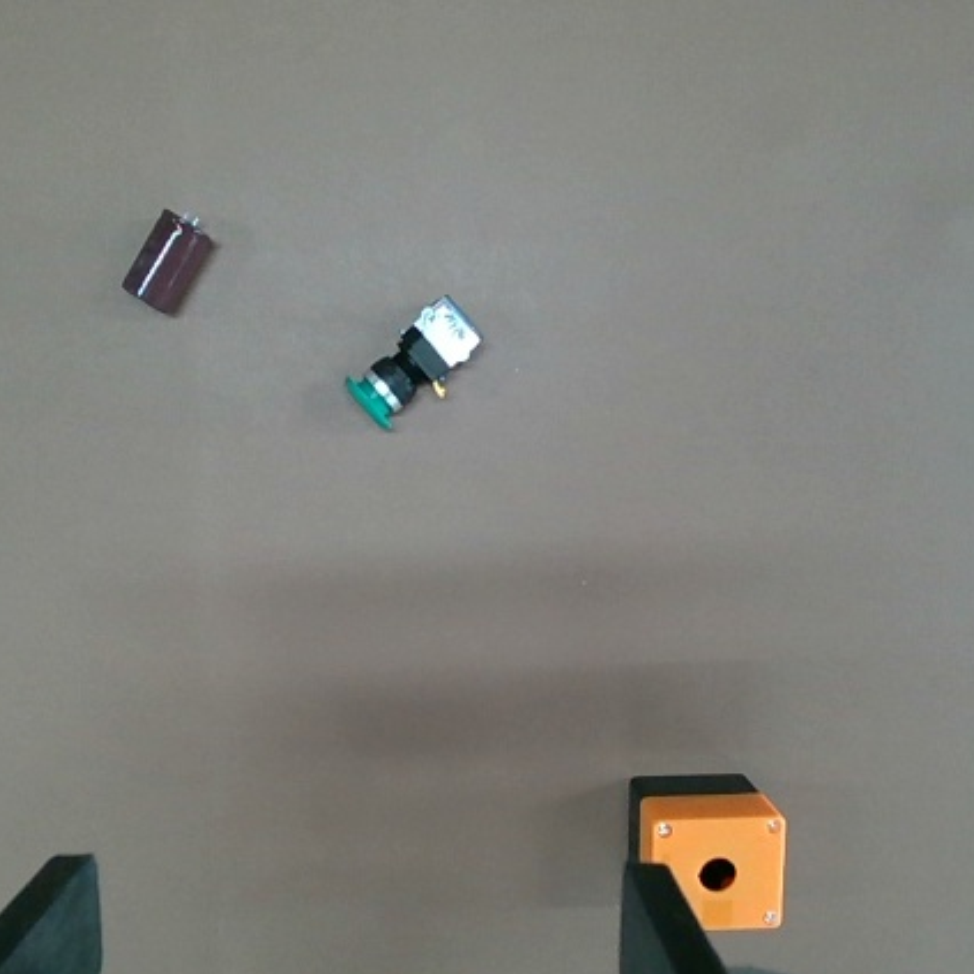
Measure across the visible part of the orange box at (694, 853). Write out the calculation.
Actual size ~ 8.7 cm
Edge pixels: (632, 853), (784, 853)
Size in pixels = 784 - 632 = 152 px
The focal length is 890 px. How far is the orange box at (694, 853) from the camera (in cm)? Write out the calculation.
Distance = focal length * actual size / size in pixels = 890 * 8.7 / 152 = 50.9 cm
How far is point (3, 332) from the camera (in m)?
0.53
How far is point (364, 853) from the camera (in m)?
0.58
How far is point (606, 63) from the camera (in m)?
0.50
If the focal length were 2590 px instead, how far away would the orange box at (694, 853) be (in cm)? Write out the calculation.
Distance = focal length * actual size / size in pixels = 2590 * 8.7 / 152 = 148.2 cm
